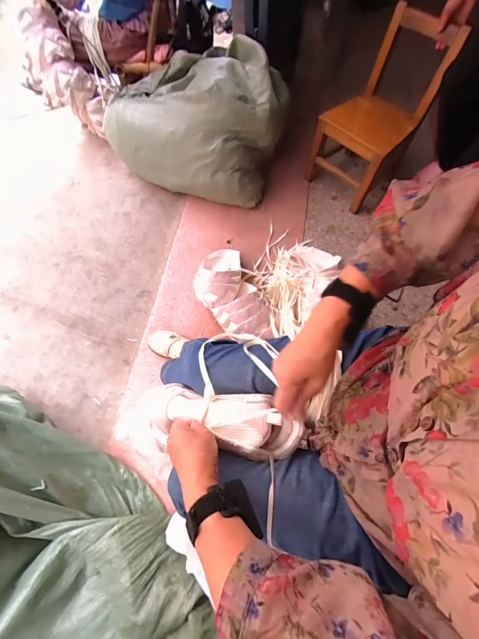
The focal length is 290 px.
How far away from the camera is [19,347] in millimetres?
1051

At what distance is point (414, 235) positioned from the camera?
29.7 cm

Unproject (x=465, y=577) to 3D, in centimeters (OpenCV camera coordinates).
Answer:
(13.0, 14.8, 16.5)

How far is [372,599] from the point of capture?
207 mm

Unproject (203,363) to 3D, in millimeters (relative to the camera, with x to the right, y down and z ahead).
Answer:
(-61, 75, 490)

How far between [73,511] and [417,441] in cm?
80.5

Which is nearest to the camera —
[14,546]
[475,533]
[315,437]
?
[475,533]

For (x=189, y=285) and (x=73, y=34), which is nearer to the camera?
(x=189, y=285)

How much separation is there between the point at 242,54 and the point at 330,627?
4.779 ft

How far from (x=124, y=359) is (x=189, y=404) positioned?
60.1 centimetres

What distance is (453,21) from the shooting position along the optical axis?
84.1 centimetres

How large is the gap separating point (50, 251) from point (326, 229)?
1151 millimetres

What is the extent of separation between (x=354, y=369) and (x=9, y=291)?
133.2 centimetres

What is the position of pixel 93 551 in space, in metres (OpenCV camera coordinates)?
(-0.348, 0.554, 0.686)

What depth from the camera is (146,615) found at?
62.8cm

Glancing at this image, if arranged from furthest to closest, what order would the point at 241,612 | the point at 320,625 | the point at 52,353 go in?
1. the point at 52,353
2. the point at 241,612
3. the point at 320,625

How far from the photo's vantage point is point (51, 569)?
64.3cm

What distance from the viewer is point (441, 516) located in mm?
186

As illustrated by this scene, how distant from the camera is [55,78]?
116.2 cm

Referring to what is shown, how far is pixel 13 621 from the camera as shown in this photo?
1.915 ft

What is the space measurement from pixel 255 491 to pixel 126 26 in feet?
5.422

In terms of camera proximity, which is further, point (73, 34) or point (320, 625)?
point (73, 34)

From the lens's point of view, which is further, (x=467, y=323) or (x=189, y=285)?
(x=189, y=285)
